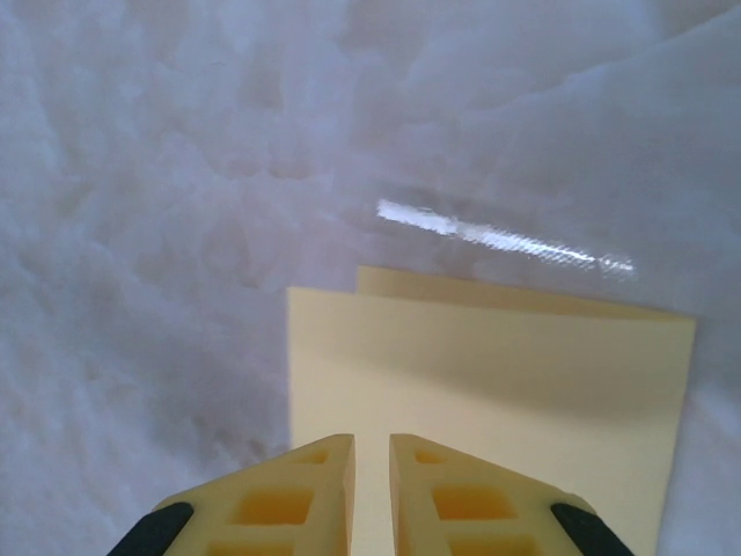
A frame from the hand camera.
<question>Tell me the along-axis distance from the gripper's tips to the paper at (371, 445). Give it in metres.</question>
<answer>0.049 metres along the approach axis.</answer>
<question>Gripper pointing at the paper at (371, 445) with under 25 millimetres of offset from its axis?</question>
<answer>no</answer>
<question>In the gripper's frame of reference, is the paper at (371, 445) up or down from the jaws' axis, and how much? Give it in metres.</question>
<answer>The gripper should go 0.047 metres down.</answer>
